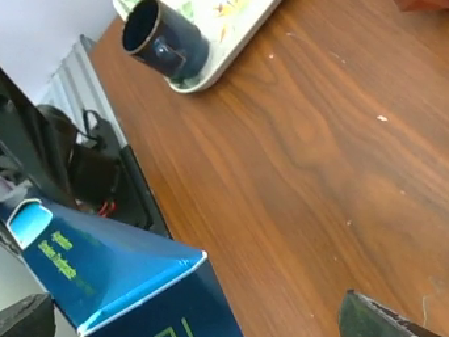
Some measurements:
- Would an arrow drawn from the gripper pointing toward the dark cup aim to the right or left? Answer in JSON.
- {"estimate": "left"}
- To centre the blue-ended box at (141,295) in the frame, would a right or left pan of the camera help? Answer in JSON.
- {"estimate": "left"}
